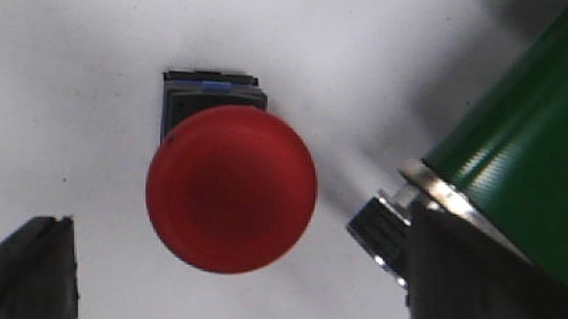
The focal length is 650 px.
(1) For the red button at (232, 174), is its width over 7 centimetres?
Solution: no
